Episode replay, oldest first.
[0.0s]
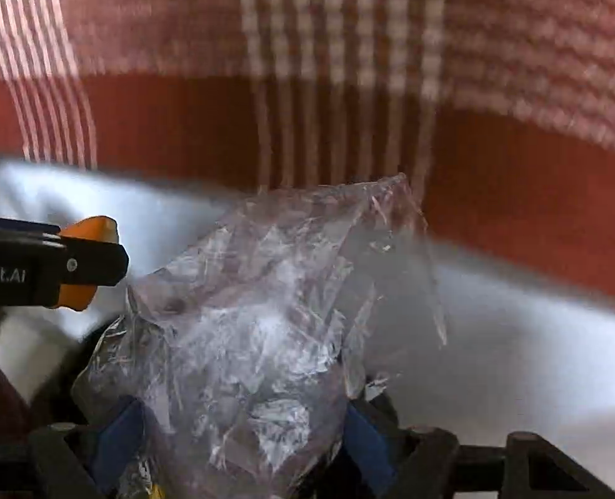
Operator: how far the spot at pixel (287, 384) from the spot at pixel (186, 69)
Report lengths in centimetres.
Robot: 16.8 centimeters.
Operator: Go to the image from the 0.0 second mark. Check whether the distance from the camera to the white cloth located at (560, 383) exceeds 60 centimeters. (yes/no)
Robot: No.
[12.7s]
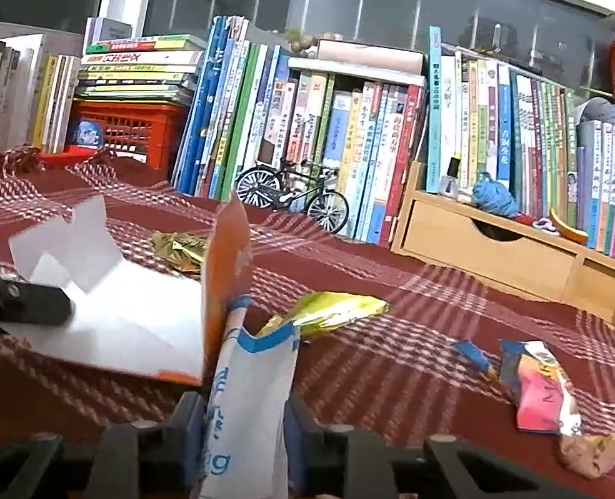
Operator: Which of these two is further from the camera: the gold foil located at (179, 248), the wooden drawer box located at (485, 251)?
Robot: The wooden drawer box.
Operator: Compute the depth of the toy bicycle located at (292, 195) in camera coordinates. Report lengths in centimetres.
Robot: 68.6 centimeters.
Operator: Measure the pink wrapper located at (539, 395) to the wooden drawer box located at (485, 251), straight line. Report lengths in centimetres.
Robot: 37.0 centimeters.
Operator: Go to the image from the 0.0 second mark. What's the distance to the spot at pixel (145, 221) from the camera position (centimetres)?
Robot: 41.8 centimeters.
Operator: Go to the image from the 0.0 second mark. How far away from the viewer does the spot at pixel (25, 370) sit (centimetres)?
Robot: 79.4 centimeters.
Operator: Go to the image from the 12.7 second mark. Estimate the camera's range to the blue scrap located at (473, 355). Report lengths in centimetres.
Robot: 28.2 centimeters.
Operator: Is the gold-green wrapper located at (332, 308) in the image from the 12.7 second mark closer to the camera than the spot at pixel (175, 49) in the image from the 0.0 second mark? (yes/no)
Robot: No.
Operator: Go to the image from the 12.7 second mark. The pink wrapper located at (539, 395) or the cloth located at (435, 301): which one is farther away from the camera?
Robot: The cloth.
